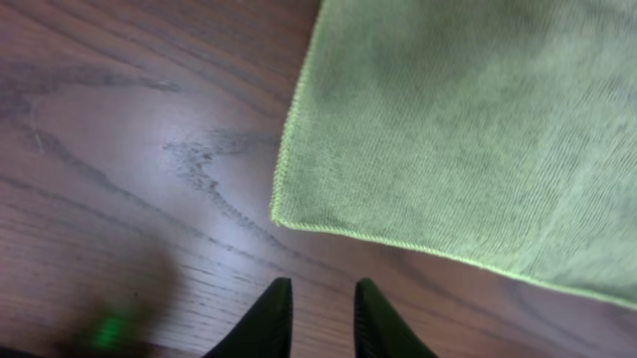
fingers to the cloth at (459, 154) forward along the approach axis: 9.6 cm
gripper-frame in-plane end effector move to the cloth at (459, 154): 7.7 cm right / 0.6 cm up
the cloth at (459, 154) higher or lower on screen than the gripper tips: higher
